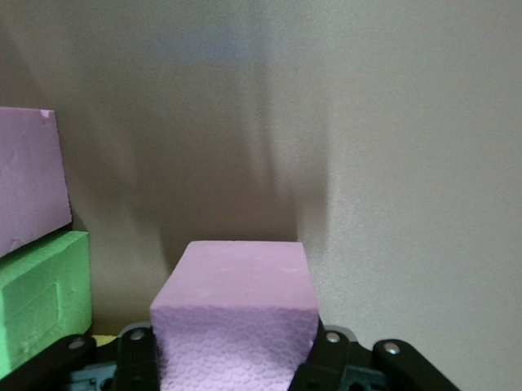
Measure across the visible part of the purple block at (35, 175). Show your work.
True size ~ 6.1 cm
Edges: (35, 109), (35, 239)
Apparent size = 239 - 109 = 130 px
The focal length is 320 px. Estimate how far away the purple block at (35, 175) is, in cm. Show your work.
Depth = focal length * true size / apparent size = 320 * 6.1 / 130 = 15.0 cm
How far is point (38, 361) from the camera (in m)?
0.098
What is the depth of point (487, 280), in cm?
18.1
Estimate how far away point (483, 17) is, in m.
0.147
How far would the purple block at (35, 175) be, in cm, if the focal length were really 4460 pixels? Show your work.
Depth = focal length * true size / apparent size = 4460 * 6.1 / 130 = 209.3 cm
